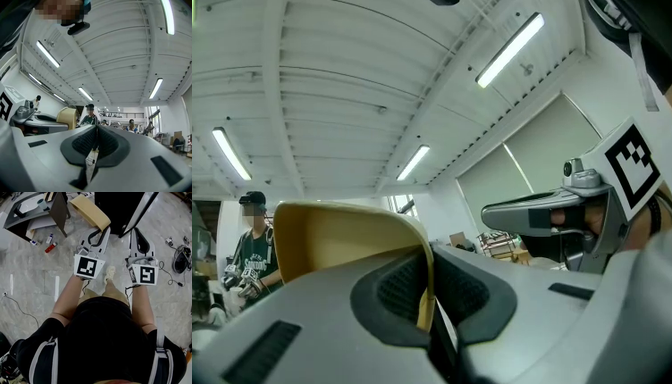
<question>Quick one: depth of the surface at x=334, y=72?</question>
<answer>0.97 m</answer>
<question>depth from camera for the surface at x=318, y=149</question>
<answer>1.86 m</answer>
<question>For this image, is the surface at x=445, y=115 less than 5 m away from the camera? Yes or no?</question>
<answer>yes</answer>
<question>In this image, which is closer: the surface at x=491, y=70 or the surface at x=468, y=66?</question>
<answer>the surface at x=491, y=70</answer>
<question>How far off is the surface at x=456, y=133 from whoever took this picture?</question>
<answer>2.84 m</answer>
